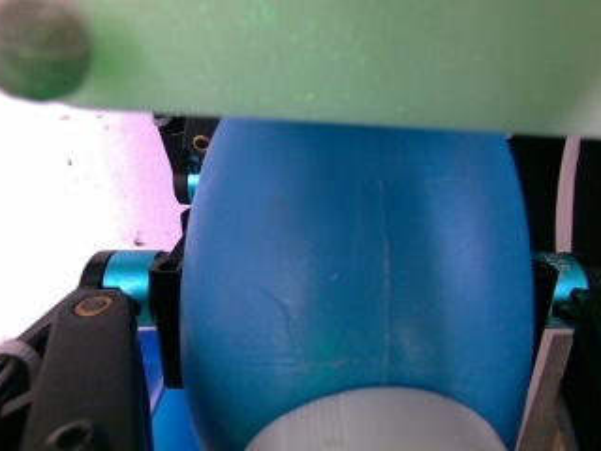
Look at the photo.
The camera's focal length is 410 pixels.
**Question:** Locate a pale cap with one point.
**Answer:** (x=374, y=427)

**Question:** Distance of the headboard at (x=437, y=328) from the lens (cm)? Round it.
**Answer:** Not in this picture.

